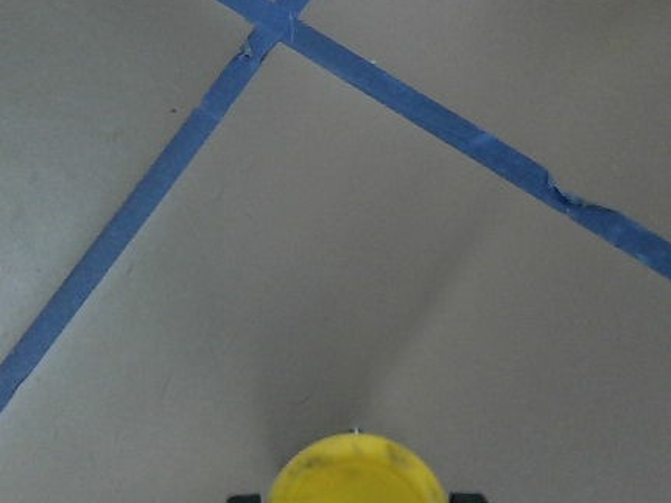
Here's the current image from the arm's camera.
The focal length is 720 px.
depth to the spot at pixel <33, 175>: 0.248m.
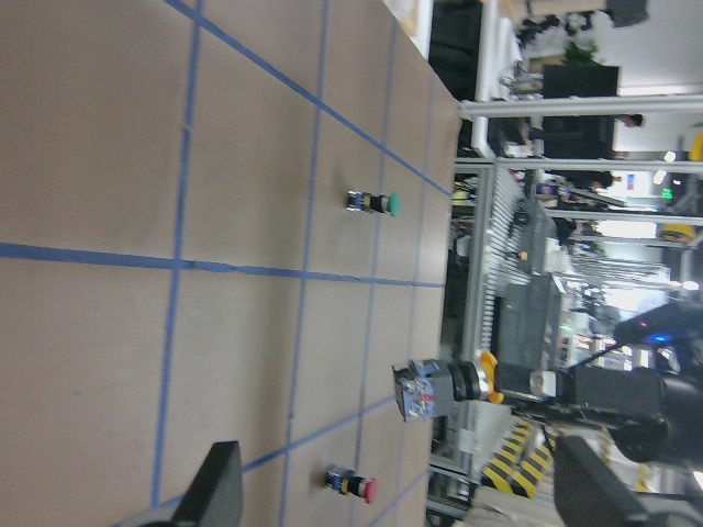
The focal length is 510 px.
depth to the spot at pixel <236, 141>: 0.564m.
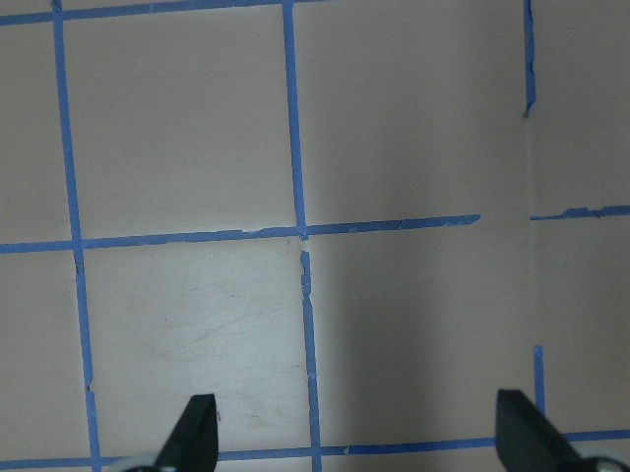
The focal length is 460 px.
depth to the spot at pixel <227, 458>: 0.497m.
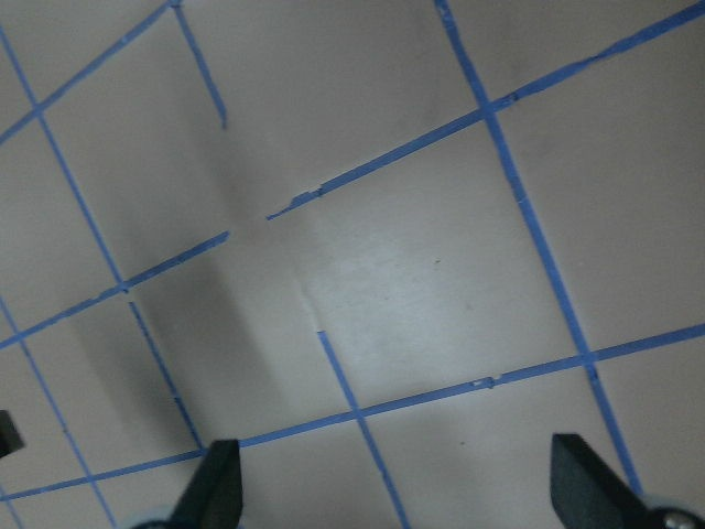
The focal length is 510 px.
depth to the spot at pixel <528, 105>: 0.434m.
